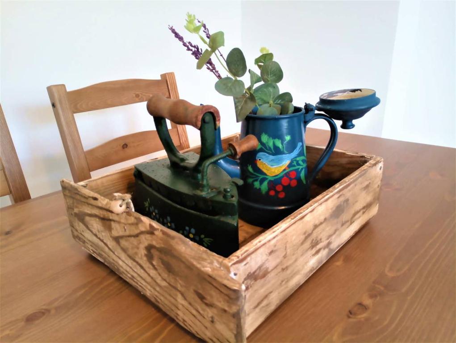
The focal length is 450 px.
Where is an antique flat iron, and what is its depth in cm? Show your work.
Position in the image: (191, 179)
Opposite edges: (172, 100), (209, 249)
Apparent span = sqrt((209 - 172)^2 + (249 - 100)^2) = 154 px
Physical span ≈ 22.2 cm
Depth = focal length * physical span / apparent span = 450 * 22.2 / 154 = 64.9 cm
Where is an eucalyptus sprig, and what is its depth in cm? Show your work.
Position in the image: (238, 70)
Opposite edges: (186, 22), (287, 113)
Apparent span = sqrt((287 - 186)^2 + (113 - 22)^2) = 136 px
Physical span ≈ 20.8 cm
Depth = focal length * physical span / apparent span = 450 * 20.8 / 136 = 68.8 cm
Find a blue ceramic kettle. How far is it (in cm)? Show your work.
Position in the image: (287, 155)
Opposite edges: (240, 217), (364, 88)
Apparent span = sqrt((364 - 240)^2 + (217 - 88)^2) = 179 px
Physical span ≈ 28.6 cm
Depth = focal length * physical span / apparent span = 450 * 28.6 / 179 = 71.9 cm
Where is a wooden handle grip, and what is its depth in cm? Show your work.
Position in the image: (180, 110)
Opposite edges: (147, 104), (219, 119)
Apparent span = sqrt((219 - 147)^2 + (119 - 104)^2) = 74 px
Physical span ≈ 10.8 cm
Depth = focal length * physical span / apparent span = 450 * 10.8 / 74 = 65.7 cm
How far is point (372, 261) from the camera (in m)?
0.679
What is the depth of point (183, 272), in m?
0.542
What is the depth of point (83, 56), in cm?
155.7
